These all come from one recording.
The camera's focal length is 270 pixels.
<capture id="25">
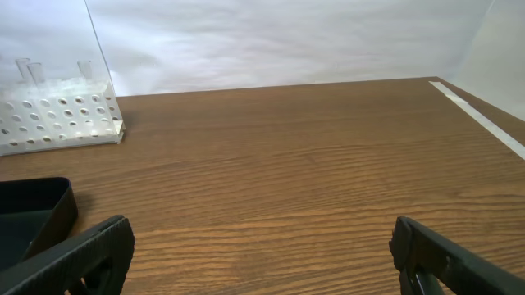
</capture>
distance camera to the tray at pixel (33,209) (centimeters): 30
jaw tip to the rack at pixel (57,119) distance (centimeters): 43
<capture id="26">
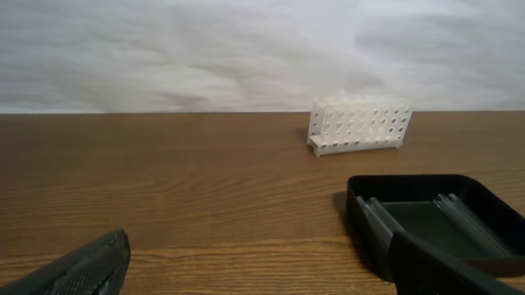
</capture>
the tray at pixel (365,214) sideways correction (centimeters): 12 to the right
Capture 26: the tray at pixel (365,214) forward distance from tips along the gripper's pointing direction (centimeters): 17
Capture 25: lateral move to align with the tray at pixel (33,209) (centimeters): 27 to the left
